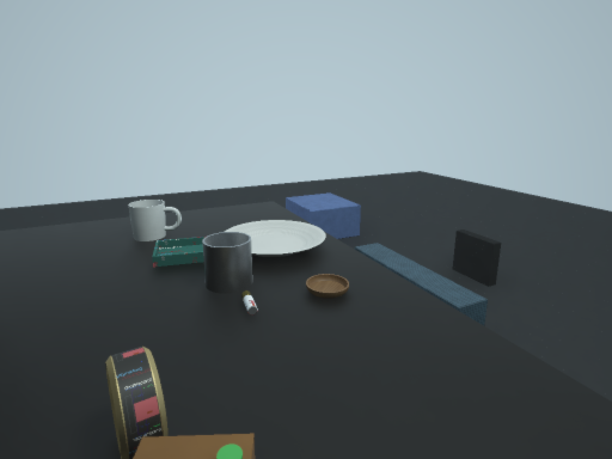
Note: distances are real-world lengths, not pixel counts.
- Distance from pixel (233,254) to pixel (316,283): 0.146 meters
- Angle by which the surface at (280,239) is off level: 1 deg
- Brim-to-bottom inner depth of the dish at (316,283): 0.010 meters
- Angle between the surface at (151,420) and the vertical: 14 deg
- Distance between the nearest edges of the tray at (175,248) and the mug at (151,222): 0.062 meters
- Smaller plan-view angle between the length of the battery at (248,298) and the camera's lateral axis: 71 deg
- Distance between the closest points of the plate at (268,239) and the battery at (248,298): 0.127 meters
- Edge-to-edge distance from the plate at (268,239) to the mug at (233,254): 0.009 meters
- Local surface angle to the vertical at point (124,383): 60 deg
